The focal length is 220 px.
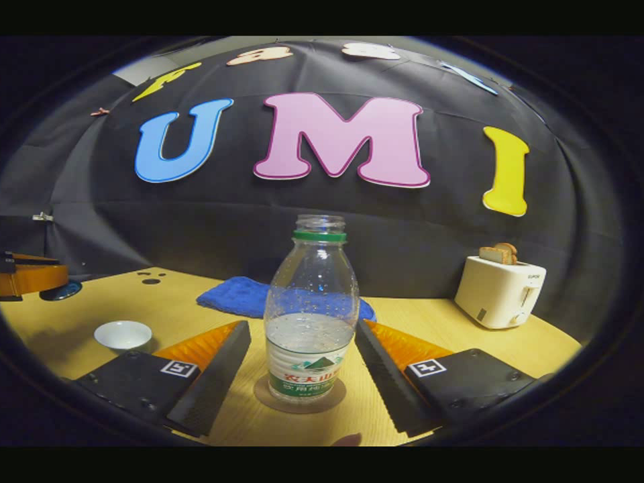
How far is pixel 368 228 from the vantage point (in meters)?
0.549

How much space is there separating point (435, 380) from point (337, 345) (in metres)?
0.084

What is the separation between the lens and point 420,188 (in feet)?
1.726

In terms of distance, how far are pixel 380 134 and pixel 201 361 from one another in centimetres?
61.1

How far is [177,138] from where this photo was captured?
51.5 cm

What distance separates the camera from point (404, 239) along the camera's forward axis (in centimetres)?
54.8

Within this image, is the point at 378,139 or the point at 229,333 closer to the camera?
the point at 229,333

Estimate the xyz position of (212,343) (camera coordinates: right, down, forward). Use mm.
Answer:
(-60, 64, 99)

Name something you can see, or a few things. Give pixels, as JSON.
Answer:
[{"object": "white teacup", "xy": [123, 335]}, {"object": "uncapped water bottle", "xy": [312, 315]}]

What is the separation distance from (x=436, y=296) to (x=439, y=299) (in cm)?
1.3

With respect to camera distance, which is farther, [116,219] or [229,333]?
[116,219]

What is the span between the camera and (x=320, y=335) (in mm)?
131

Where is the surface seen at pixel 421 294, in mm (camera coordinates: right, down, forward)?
(291, 162, 576)

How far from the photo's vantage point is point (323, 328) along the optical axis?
13.2 centimetres

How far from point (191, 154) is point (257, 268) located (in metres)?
0.435

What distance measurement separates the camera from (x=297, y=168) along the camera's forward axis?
0.520 m

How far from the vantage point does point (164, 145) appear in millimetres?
509
